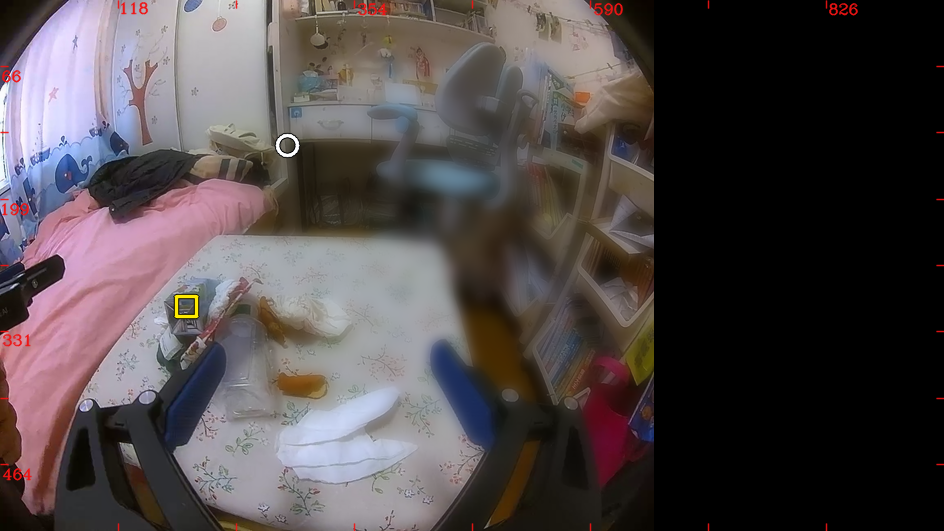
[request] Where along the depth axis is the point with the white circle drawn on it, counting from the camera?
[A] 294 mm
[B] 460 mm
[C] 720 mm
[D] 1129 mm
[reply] [D]
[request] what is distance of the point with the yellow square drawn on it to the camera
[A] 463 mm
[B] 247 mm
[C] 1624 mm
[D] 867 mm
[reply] [B]
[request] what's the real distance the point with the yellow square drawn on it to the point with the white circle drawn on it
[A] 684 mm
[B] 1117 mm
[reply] [B]
